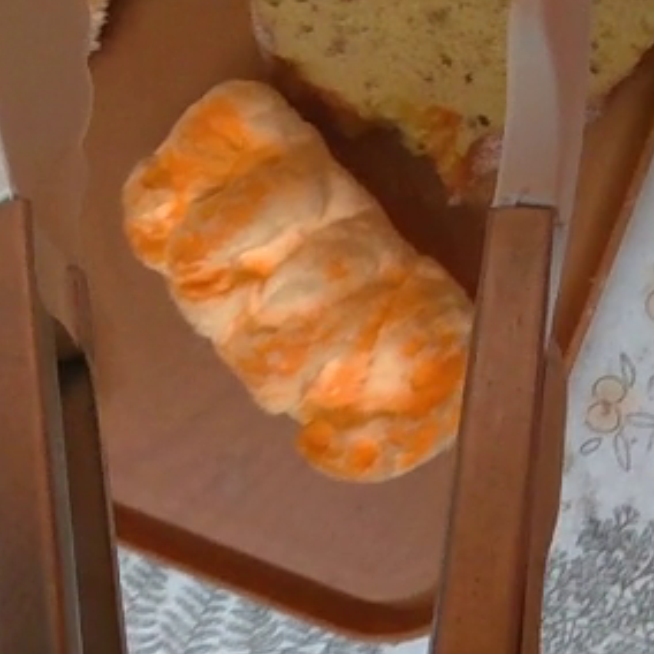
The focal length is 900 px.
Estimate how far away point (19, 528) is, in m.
0.081
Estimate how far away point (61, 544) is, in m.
0.081
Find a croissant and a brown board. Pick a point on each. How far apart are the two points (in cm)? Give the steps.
Croissant: pixel (344, 328), depth ≈ 22.3 cm
Brown board: pixel (215, 491), depth ≈ 28.0 cm
Difference across the image ≈ 5.7 cm
Depth difference = 28.0 − 22.3 = 5.7 cm
Total distance = √(difference across the image² + depth difference²) = √(5.7² + 5.7²) = 8.1 cm
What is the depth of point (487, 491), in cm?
8.0
